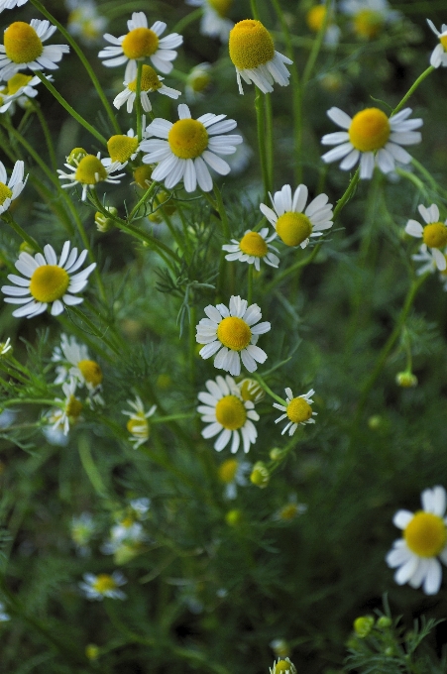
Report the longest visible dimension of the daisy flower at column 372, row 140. 1.9 cm.
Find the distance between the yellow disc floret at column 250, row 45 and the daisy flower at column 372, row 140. 3.2 cm.
